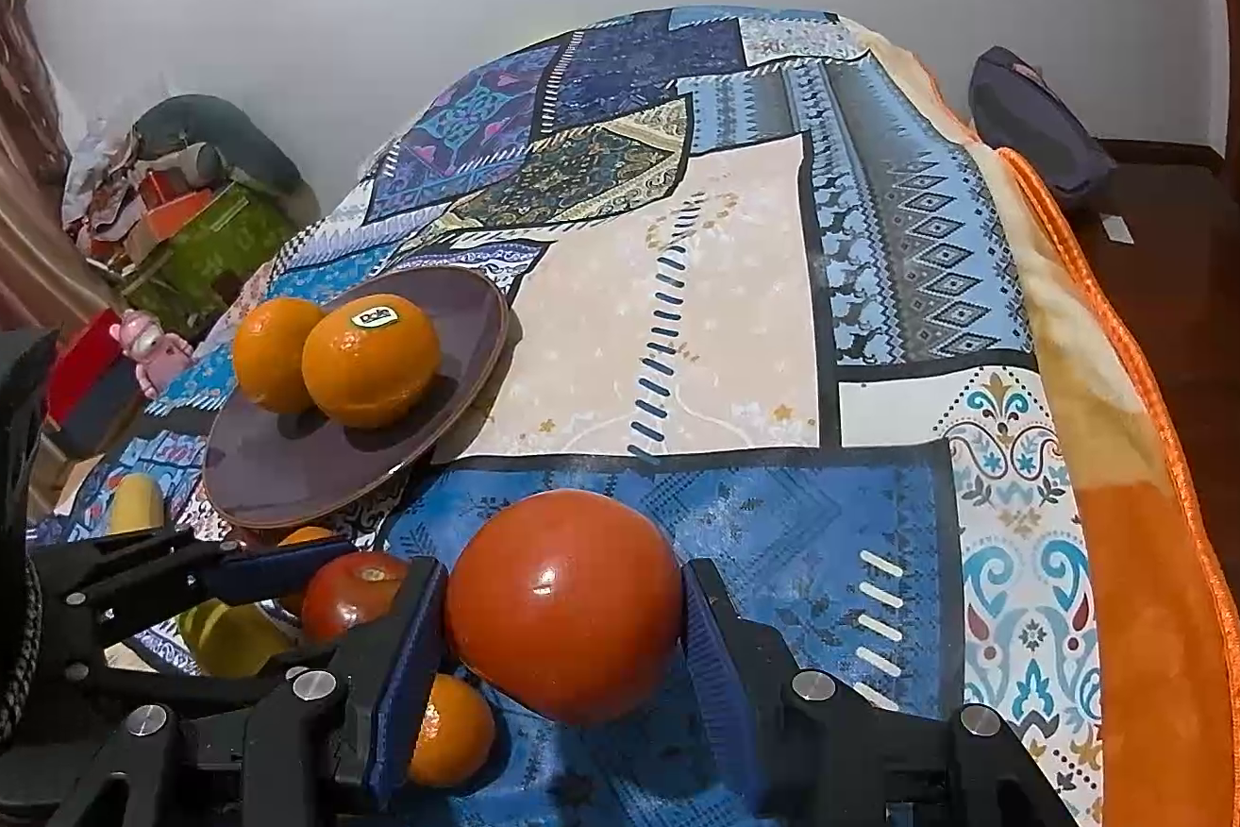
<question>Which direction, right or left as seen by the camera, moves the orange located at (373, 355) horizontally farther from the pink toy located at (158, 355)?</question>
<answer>right</answer>
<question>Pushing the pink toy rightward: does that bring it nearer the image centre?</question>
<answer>yes</answer>
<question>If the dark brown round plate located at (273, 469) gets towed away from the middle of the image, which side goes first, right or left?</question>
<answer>left</answer>
